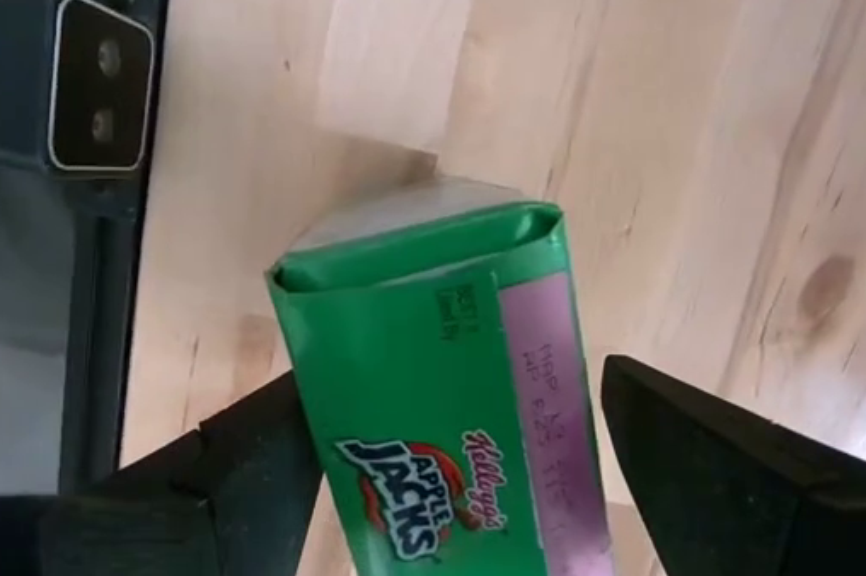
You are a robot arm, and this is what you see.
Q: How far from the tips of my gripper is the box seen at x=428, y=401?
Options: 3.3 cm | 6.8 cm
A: 3.3 cm
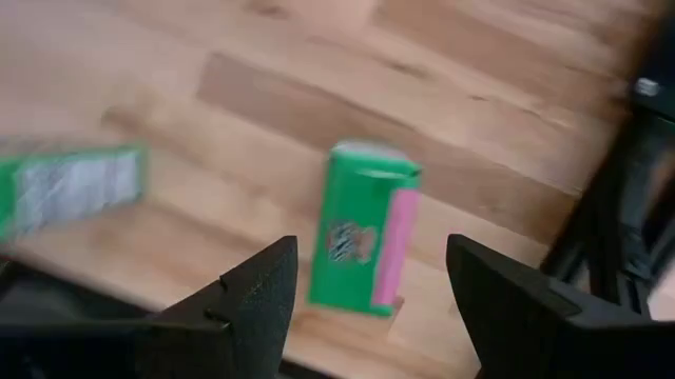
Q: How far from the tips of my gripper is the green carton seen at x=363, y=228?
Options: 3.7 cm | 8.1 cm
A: 3.7 cm
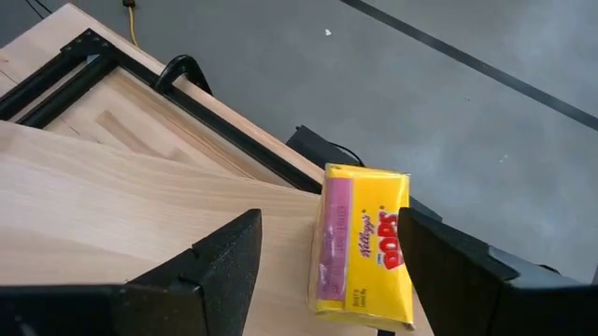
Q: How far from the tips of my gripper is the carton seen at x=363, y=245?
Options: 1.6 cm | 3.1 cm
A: 3.1 cm
